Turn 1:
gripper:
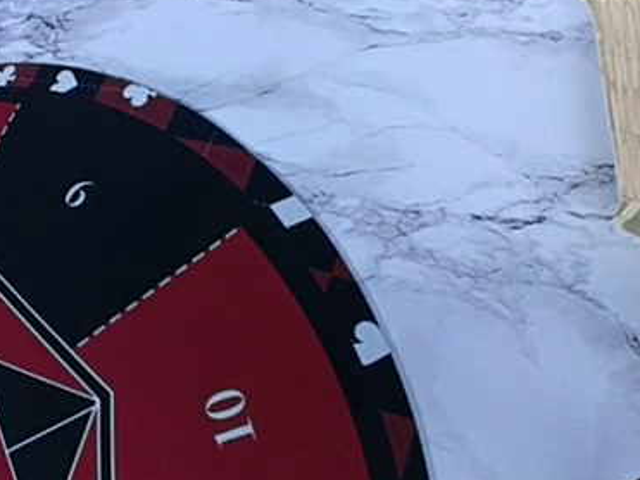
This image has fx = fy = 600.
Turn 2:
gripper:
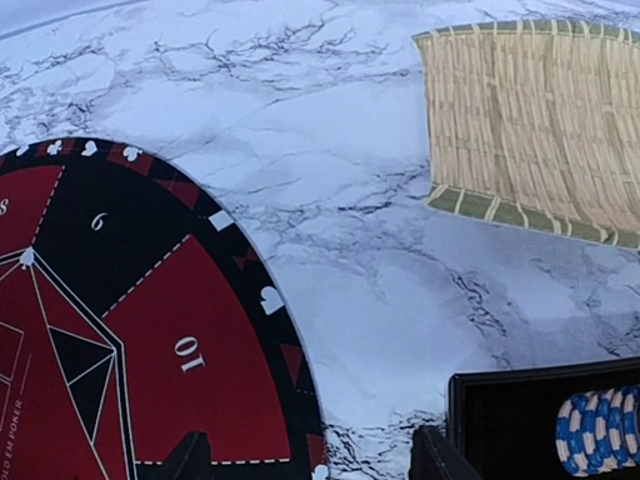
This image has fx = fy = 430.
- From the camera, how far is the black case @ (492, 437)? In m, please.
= 0.157
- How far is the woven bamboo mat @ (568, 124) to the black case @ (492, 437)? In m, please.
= 0.193
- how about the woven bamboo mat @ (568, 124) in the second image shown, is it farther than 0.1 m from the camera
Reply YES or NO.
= YES
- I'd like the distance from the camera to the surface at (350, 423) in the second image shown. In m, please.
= 0.200
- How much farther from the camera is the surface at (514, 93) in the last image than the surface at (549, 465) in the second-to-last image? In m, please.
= 0.057
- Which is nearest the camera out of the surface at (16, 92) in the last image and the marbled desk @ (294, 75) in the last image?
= marbled desk @ (294, 75) in the last image
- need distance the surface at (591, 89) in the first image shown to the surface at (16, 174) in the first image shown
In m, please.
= 0.261
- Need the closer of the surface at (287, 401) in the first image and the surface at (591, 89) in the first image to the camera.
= surface at (287, 401) in the first image
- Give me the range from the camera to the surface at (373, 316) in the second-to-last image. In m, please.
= 0.206
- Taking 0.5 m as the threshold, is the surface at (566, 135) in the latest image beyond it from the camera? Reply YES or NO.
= NO
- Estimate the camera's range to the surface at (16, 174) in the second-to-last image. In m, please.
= 0.241
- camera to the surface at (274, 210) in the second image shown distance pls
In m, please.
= 0.249
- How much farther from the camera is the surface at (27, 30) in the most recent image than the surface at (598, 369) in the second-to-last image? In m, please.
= 0.200
